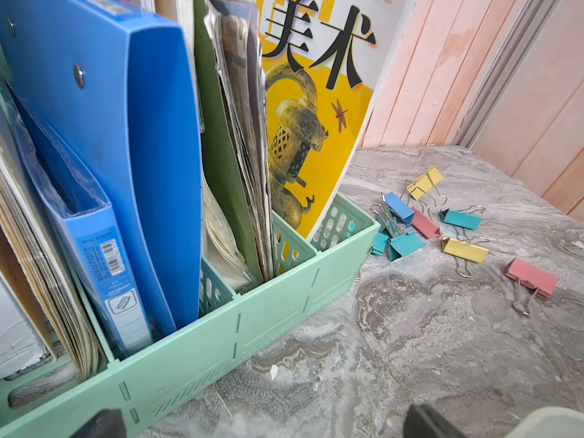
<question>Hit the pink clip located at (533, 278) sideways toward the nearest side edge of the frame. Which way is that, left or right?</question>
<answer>right</answer>
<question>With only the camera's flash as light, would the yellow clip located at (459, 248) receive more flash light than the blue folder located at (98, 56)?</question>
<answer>no</answer>
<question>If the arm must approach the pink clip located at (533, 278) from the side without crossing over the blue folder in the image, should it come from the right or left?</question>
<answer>right</answer>
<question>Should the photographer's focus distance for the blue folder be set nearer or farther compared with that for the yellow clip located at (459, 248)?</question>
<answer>nearer</answer>
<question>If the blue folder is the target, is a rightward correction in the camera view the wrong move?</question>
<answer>yes</answer>
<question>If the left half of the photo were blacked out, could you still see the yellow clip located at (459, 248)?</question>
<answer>yes</answer>
